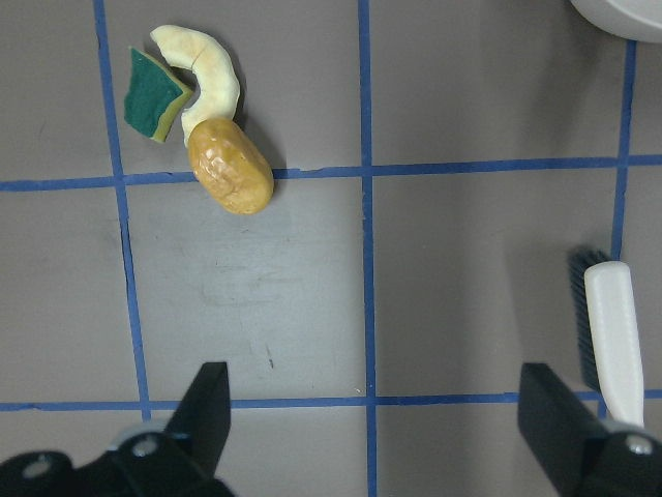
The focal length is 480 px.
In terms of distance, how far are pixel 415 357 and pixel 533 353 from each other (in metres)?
0.117

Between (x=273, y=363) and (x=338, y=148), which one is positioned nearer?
(x=338, y=148)

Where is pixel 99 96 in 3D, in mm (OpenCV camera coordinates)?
(-222, -142, 450)

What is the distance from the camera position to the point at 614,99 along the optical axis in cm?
44.1

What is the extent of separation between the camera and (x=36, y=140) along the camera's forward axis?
1.500 ft

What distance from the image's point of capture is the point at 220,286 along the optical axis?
1.554ft

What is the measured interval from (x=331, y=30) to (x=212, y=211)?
7.95 inches

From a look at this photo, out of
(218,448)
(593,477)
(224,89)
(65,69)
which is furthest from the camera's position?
(65,69)

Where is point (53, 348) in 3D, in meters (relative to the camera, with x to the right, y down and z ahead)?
(-0.287, 0.103, 0.485)

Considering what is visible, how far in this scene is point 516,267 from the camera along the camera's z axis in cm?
46.4

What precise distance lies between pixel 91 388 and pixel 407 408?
12.72 inches

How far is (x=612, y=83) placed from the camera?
1.442 ft

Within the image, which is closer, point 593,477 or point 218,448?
point 593,477

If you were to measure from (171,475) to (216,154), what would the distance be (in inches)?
13.16

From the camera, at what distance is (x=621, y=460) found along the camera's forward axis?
9.5 centimetres

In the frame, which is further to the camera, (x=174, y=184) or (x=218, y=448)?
(x=174, y=184)

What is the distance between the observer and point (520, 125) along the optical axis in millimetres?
446

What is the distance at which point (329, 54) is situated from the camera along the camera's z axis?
439 mm

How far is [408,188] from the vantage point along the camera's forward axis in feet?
1.499

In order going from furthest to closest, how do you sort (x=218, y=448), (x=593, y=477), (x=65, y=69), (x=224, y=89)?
1. (x=65, y=69)
2. (x=224, y=89)
3. (x=218, y=448)
4. (x=593, y=477)

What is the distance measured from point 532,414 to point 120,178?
0.437 metres

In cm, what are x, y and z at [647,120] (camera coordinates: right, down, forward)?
(29.0, -11.8, 44.4)

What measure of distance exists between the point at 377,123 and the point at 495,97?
0.368 feet
